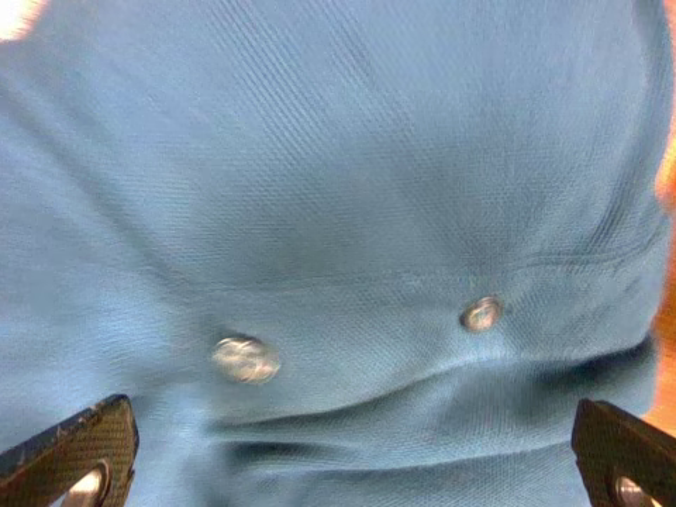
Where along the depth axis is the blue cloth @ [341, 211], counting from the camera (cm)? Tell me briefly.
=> Somewhere near 16.1 centimeters.
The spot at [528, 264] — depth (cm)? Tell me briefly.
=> 16.9 centimeters.
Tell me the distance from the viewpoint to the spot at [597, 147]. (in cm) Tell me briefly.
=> 15.9 centimeters.
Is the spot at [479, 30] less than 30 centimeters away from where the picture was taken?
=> yes
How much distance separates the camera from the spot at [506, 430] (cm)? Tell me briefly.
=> Looks like 17.9 centimeters.
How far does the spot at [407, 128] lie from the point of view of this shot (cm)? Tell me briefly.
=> 15.6 centimeters.
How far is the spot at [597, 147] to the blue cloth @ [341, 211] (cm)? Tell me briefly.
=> Estimated: 9.6 centimeters.
